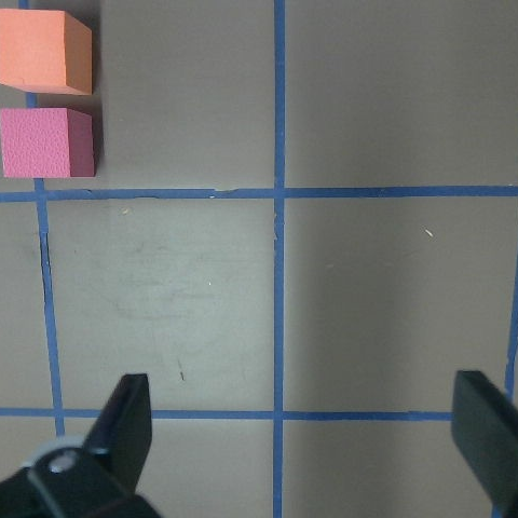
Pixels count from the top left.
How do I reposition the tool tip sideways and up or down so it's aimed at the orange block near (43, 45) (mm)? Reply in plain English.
Move 205 mm left and 158 mm up.
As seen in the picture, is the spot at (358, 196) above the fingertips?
Yes.
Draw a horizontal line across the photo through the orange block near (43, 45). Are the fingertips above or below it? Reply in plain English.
In the photo, the fingertips are below the orange block near (43, 45).
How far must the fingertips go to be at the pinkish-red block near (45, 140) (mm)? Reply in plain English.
Around 373 mm to the pinkish-red block near (45, 140).
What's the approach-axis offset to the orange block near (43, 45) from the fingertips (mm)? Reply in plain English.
The orange block near (43, 45) is 300 mm ahead.
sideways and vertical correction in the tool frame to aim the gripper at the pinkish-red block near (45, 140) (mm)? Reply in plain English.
Move the gripper 209 mm left and 80 mm up.
